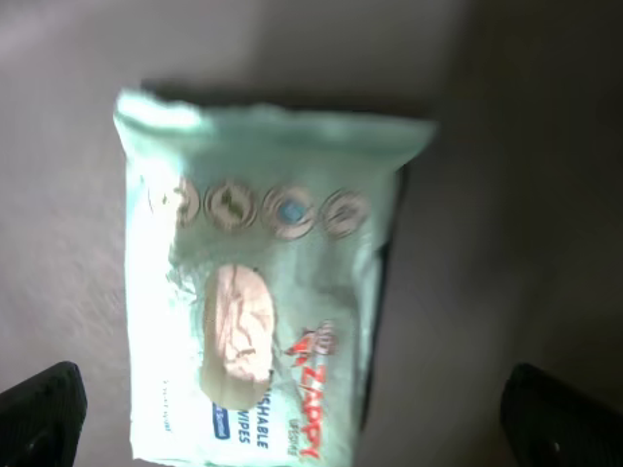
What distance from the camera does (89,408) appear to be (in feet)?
0.528

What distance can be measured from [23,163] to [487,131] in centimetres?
14.5

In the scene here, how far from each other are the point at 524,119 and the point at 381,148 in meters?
0.044

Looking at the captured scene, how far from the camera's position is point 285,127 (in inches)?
4.80

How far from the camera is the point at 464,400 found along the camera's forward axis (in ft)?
0.510

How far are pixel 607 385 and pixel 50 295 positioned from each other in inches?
7.73

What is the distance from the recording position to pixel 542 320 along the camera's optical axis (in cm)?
14.8

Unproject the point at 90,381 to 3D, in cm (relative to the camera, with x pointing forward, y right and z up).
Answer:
(15.8, -8.2, -5.5)

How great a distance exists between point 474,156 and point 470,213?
0.017 m

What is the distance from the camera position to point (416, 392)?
0.507 ft

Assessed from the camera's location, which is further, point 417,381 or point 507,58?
point 417,381

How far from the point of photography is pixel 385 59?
12.7cm

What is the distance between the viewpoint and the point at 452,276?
14.5 cm

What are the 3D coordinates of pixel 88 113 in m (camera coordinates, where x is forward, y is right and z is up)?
(0.131, -0.069, 0.037)

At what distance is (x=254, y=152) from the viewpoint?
0.396 feet

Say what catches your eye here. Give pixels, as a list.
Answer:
- wipes pack (252, 283)

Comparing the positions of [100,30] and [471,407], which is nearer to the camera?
[100,30]
